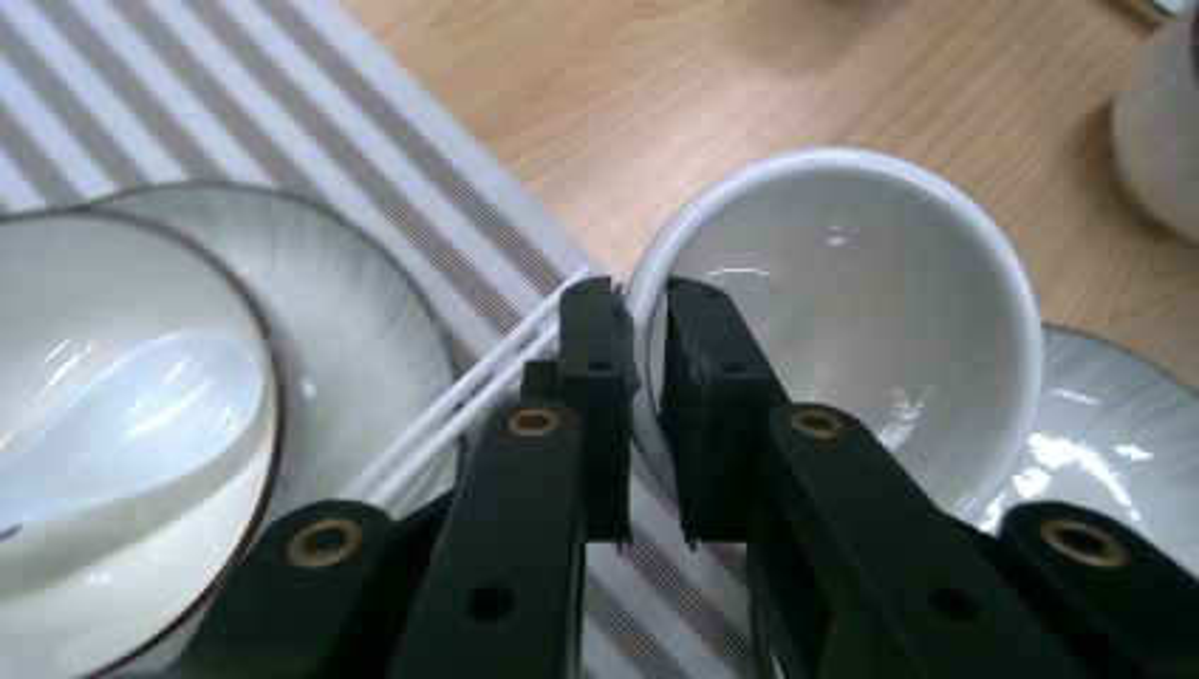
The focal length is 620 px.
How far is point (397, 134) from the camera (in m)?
0.249
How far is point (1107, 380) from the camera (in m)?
0.209
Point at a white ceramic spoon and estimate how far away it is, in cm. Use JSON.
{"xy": [159, 417], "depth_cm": 18.2}
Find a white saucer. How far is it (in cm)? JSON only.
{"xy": [1109, 459], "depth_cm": 21.7}
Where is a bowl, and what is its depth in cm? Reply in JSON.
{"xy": [134, 352], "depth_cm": 18.6}
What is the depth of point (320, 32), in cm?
25.8
